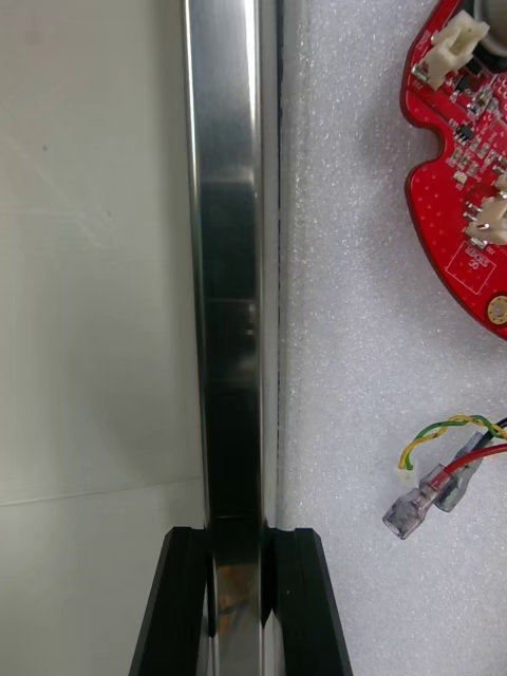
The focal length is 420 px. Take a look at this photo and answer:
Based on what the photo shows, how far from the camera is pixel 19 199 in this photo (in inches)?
3.48

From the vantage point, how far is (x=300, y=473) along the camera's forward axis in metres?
0.110

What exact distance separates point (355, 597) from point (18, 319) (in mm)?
121

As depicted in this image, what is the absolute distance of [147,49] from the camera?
0.272 ft

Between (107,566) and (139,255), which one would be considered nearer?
(139,255)

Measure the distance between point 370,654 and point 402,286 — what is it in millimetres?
114

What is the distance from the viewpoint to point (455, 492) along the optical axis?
107 mm

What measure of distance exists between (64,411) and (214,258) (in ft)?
0.195

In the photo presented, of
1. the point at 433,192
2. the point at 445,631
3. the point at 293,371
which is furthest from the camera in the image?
the point at 445,631

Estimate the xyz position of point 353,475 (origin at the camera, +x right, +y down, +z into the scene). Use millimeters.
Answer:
(29, 37, 111)

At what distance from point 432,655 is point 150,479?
0.106 m

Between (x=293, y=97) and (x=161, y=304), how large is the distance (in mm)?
53

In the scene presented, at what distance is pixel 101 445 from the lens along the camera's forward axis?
10.6 cm

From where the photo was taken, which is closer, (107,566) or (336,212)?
(336,212)

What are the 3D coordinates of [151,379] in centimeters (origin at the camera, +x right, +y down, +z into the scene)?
(-2.3, 1.0, 10.2)

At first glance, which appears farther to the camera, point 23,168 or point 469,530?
point 469,530

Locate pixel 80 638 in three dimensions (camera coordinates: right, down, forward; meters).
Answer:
(-0.049, 0.090, 0.123)

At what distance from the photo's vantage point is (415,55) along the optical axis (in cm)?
7.8

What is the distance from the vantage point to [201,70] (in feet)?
0.213

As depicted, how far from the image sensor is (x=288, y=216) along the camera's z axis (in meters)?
0.093

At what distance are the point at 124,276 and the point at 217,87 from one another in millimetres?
45

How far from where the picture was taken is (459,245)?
0.270ft

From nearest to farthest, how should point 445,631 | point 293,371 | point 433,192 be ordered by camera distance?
point 433,192, point 293,371, point 445,631
